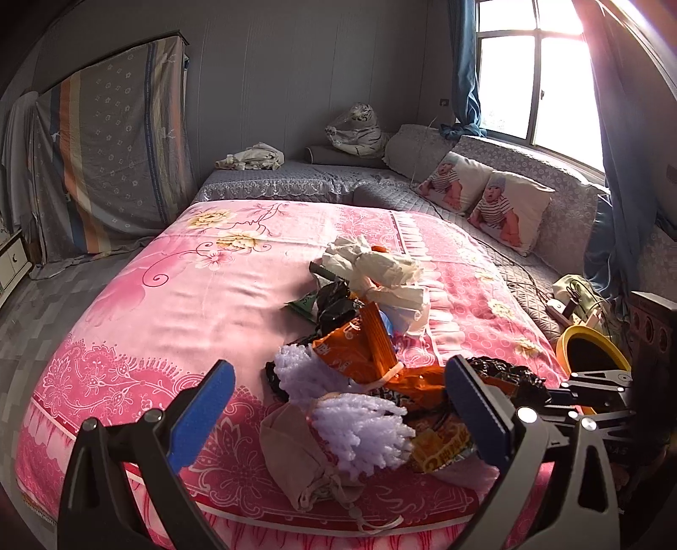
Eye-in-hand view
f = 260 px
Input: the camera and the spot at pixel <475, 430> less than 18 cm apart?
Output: Yes
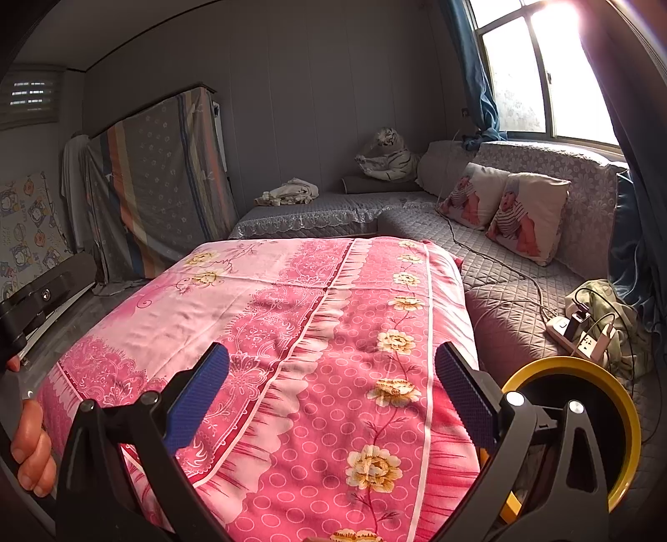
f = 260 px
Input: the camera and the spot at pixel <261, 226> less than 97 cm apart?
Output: No
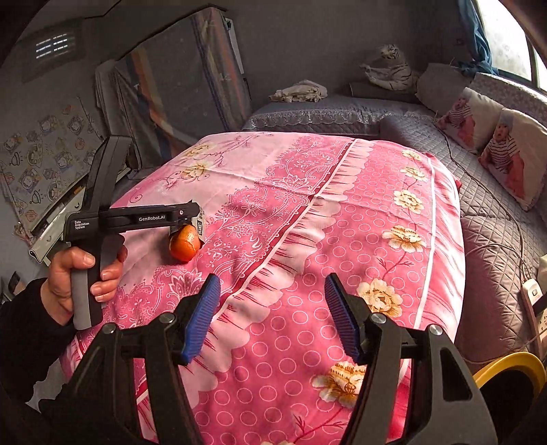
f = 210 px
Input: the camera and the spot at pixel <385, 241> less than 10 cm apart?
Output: No
